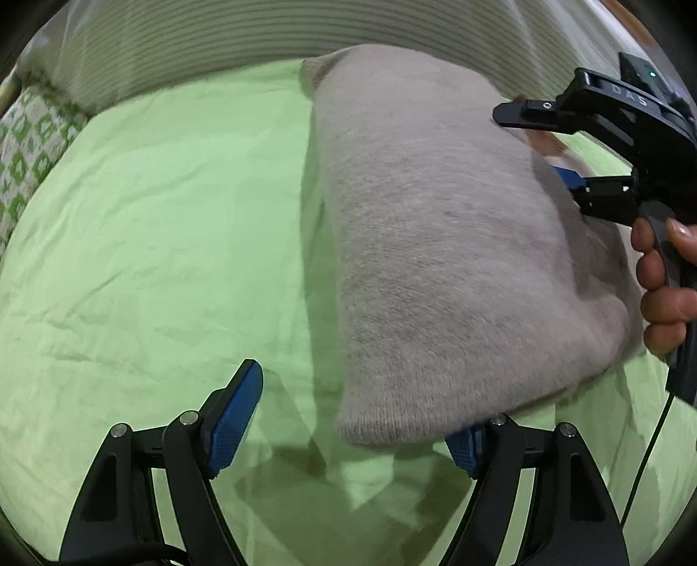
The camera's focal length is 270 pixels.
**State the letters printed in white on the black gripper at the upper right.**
DAS

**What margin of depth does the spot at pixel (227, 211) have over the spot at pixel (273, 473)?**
4.7 centimetres.

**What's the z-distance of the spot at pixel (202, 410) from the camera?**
7.7 centimetres.

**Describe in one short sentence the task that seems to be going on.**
Someone seems to be folding or handling a piece of clothing on a bed using hand-held grippers.

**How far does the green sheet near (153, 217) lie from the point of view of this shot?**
15.6 centimetres.

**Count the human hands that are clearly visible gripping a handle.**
One hand

